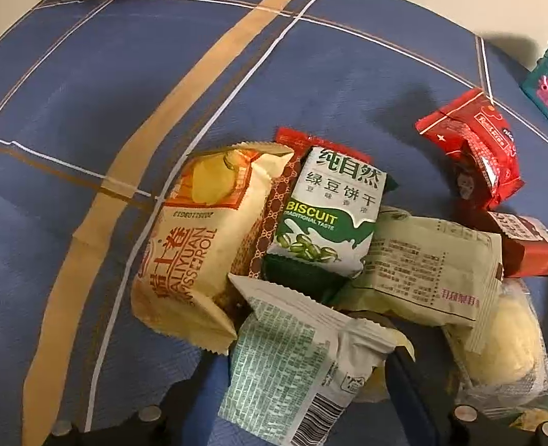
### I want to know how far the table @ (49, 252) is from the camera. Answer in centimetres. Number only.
15.8

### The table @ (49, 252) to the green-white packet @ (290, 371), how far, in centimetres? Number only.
15.8

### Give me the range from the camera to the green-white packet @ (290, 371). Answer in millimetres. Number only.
105

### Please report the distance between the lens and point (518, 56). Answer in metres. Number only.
0.296

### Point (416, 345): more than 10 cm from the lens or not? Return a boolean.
true

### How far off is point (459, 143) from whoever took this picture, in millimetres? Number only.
163

